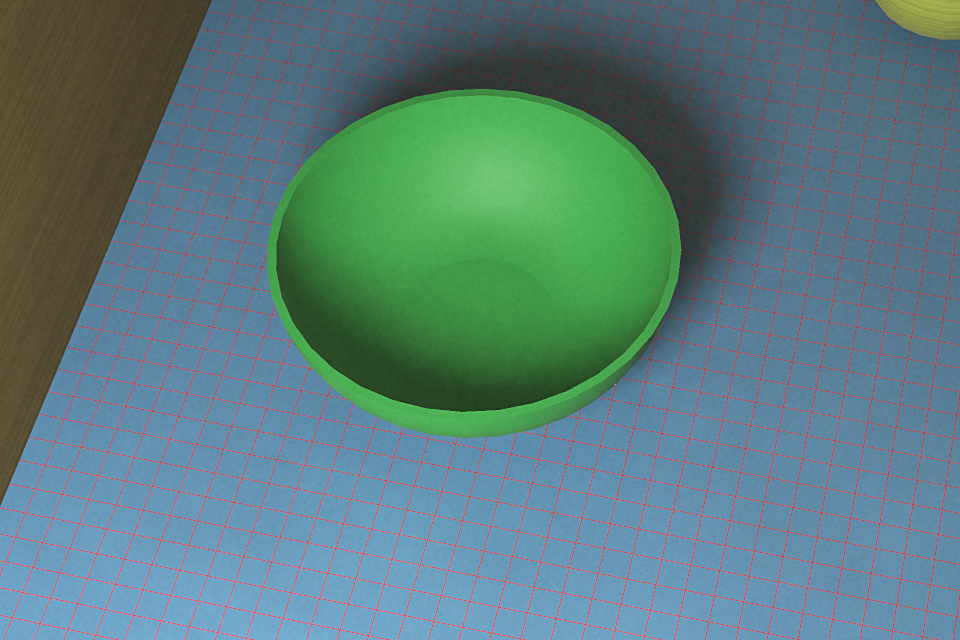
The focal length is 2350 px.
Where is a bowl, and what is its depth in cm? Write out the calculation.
Pixel: (474, 261)
Opposite edges: (267, 263), (679, 263)
Apparent span = 679 - 267 = 412 px
True span: about 13.5 cm
Distance from the camera = focal length * true span / apparent span = 2350 * 13.5 / 412 = 77.0 cm
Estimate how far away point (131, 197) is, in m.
0.847
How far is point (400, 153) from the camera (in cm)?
81.7
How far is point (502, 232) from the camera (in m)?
0.825
